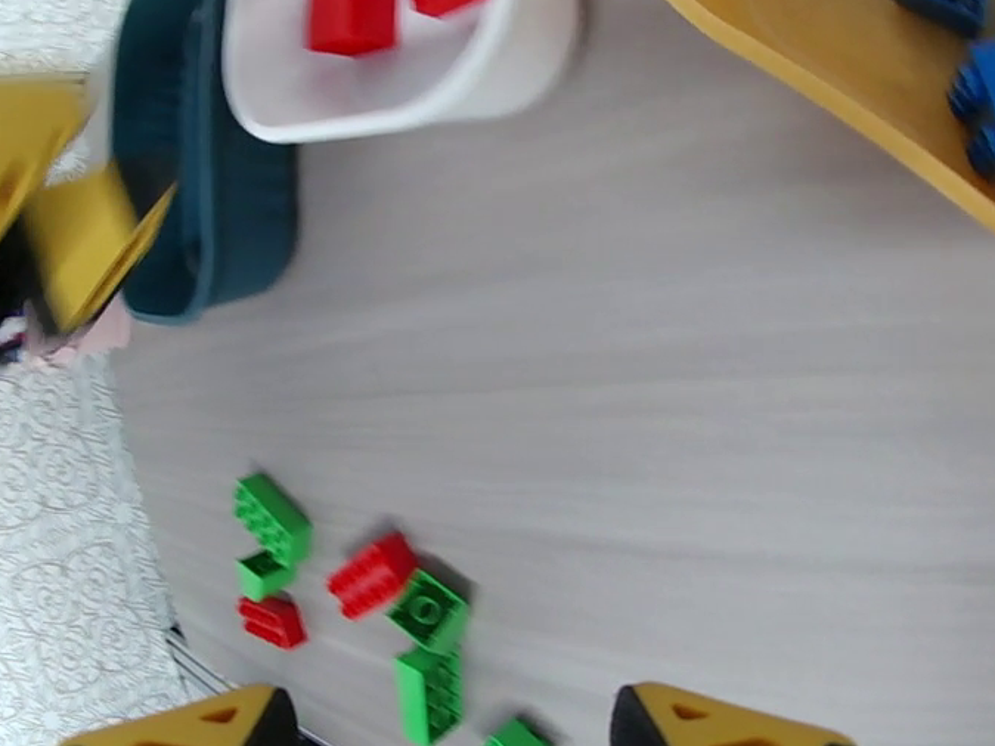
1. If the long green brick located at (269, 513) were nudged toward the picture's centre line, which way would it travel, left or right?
right
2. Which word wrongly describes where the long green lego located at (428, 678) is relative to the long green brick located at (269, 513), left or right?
left
